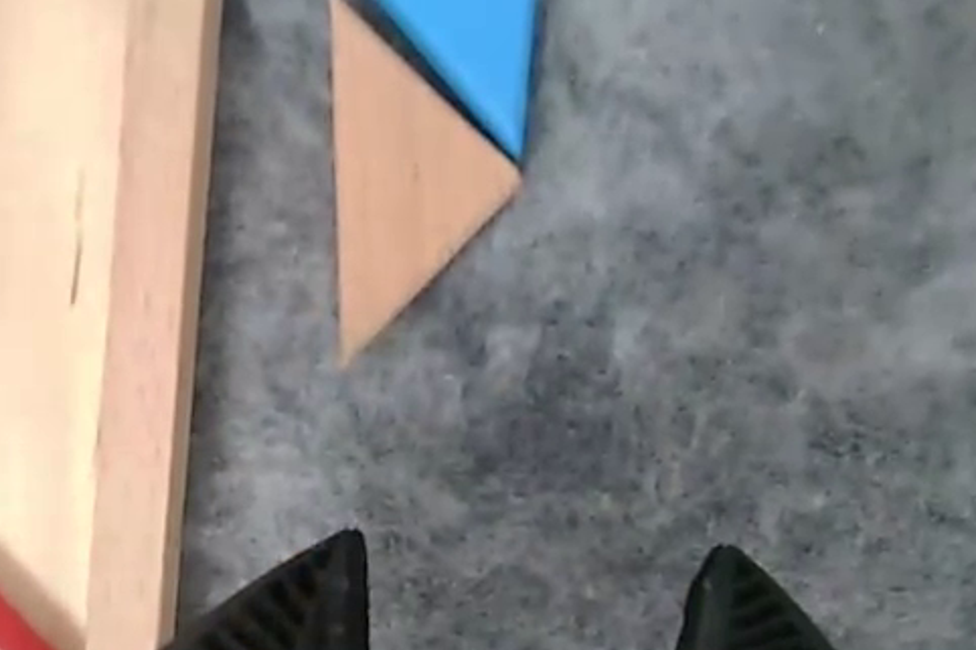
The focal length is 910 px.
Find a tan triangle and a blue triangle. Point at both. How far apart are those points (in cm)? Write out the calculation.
Tan triangle: at (401, 195), depth ≈ 12.0 cm
Blue triangle: at (460, 3), depth ≈ 11.8 cm
Difference across the image ≈ 2.6 cm
Depth difference = 12.0 − 11.8 = 0.2 cm
Straight-line distance = √(difference across the image² + depth difference²) = √(2.6² + 0.2²) = 2.6 cm
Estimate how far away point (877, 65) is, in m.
0.13
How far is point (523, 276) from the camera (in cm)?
13.0
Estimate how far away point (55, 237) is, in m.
0.12
